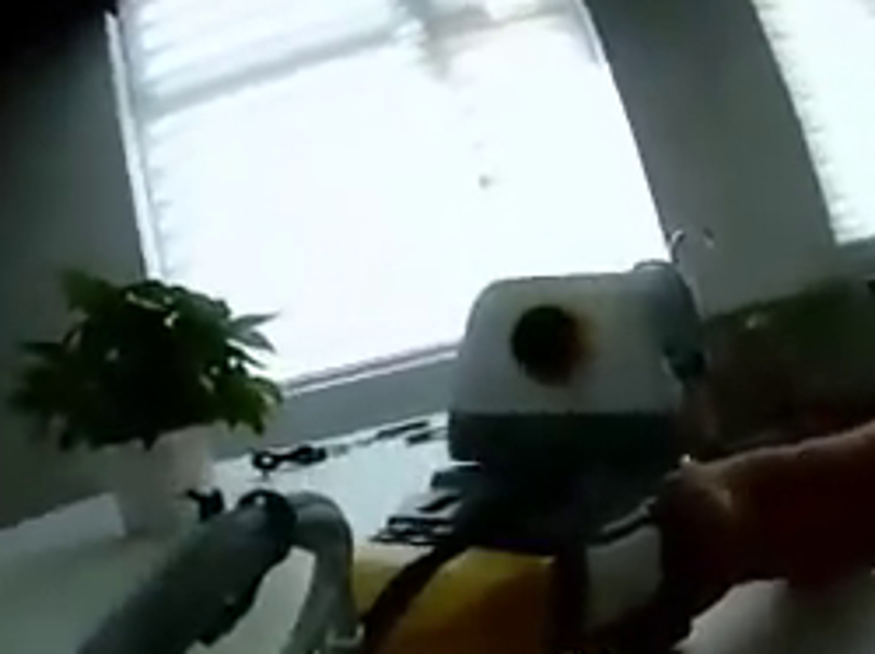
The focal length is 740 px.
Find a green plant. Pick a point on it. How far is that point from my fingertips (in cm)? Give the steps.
Where the fingertips would meet: at (321, 616), depth ≈ 12.4 cm
Green plant: at (152, 358), depth ≈ 97.6 cm
Ahead = object depth - fingertip depth = 97.6 - 12.4 = 85.2 cm
Right of the fingertips ≈ -24.5 cm
Down from the fingertips ≈ -1.4 cm
Total distance = √(ahead² + right² + down²) = √(85.2² + (-24.5)² + (-1.4)²) = 88.7 cm
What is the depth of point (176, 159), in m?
2.792
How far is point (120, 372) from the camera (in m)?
0.969
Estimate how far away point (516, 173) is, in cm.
249.4
